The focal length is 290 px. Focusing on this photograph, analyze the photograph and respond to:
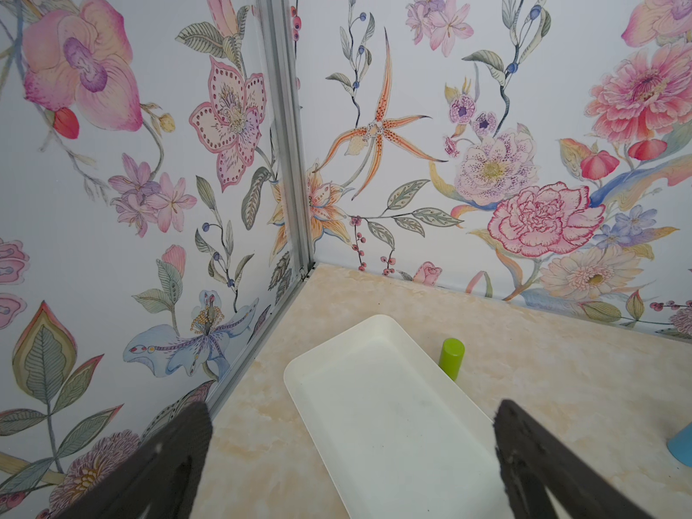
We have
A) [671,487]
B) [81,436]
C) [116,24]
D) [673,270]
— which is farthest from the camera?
[673,270]

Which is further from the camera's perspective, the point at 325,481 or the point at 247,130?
the point at 247,130

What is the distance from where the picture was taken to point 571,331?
0.491m

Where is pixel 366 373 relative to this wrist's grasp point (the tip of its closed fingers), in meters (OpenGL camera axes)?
(0.029, -0.111, -0.344)

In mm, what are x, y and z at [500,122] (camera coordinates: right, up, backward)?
(231, 192, -423)

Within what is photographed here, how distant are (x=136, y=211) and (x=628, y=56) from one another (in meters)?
0.597

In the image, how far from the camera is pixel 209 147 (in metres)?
0.384

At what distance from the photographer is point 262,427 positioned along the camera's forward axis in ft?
1.261

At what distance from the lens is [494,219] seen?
0.502 m

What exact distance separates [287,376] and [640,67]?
0.583 m

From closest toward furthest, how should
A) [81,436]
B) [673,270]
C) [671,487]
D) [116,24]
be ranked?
[116,24]
[81,436]
[671,487]
[673,270]

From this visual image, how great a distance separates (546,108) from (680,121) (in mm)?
154

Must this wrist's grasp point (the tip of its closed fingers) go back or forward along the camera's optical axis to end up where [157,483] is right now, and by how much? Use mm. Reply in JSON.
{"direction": "back", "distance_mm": 23}

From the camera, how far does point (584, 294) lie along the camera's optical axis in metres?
0.517

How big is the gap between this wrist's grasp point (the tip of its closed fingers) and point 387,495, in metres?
0.303

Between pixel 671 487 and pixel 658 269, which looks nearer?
pixel 671 487

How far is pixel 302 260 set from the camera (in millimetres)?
669

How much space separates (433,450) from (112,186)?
44.2 cm

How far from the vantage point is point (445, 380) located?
38.6 centimetres

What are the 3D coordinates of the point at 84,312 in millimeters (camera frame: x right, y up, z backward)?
(-246, -47, -283)

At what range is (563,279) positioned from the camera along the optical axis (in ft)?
1.693

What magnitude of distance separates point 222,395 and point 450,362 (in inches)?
13.59

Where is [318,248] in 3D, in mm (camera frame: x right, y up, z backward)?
(-62, 26, -673)

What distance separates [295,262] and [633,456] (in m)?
0.601

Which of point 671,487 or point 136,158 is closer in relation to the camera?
point 136,158

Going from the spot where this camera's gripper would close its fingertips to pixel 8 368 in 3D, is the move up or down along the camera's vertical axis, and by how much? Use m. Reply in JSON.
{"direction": "down", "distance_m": 0.032}

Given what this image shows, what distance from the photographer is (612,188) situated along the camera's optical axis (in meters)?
0.418
